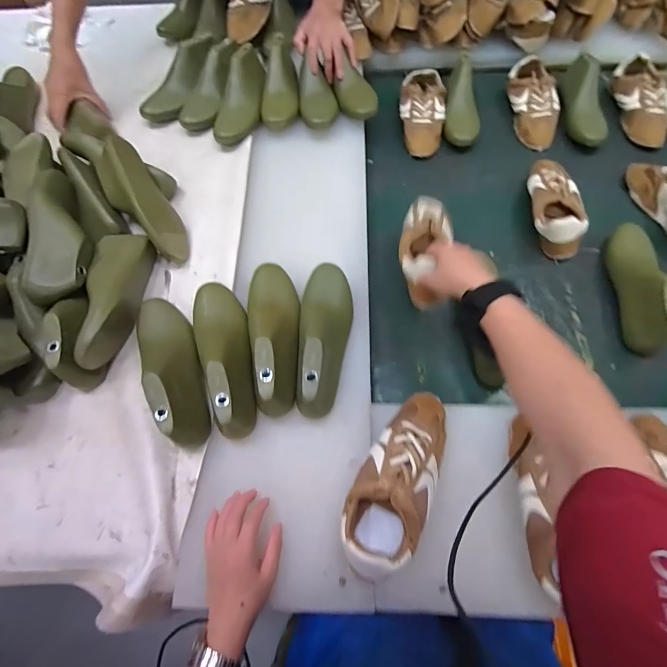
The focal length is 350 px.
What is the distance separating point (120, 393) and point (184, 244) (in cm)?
27.2

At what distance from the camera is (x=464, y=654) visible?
0.411m

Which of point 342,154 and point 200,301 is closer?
point 200,301

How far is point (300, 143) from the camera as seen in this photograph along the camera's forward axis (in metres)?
0.750

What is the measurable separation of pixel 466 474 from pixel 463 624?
168 millimetres

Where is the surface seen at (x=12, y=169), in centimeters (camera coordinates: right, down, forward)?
(-56.0, -28.7, 61.9)

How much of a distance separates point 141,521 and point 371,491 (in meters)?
0.302

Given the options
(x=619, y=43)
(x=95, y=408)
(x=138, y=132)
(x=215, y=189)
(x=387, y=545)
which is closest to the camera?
(x=387, y=545)

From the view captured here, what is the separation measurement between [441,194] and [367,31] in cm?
46.9

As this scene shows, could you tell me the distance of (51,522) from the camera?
0.461m

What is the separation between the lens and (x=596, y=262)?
64.0cm

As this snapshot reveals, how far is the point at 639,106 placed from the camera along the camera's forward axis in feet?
2.513

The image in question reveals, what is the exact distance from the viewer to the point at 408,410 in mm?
473

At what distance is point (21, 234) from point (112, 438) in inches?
13.84

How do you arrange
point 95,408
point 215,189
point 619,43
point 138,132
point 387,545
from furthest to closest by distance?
point 619,43, point 138,132, point 215,189, point 95,408, point 387,545

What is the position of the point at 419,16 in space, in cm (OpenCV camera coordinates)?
(20.0, -73.6, 82.4)

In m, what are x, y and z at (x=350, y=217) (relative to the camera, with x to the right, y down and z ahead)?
(0.031, -0.220, 0.673)

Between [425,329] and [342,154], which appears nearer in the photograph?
[425,329]

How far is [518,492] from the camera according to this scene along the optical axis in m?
0.426

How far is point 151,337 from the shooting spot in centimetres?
52.6

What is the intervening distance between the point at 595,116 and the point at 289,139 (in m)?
0.651

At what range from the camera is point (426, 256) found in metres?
0.498

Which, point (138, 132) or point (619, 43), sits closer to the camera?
point (138, 132)
